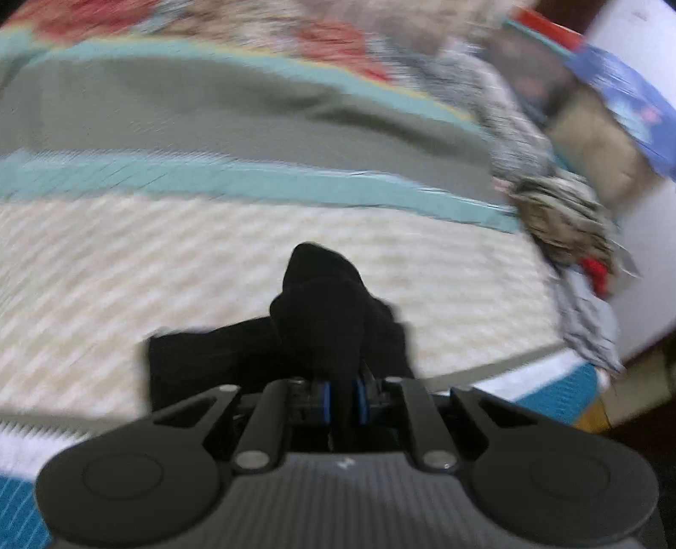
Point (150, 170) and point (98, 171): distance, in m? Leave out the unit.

0.08

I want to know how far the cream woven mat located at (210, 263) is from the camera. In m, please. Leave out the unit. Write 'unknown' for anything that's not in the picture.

0.31

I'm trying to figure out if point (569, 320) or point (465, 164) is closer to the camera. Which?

point (569, 320)

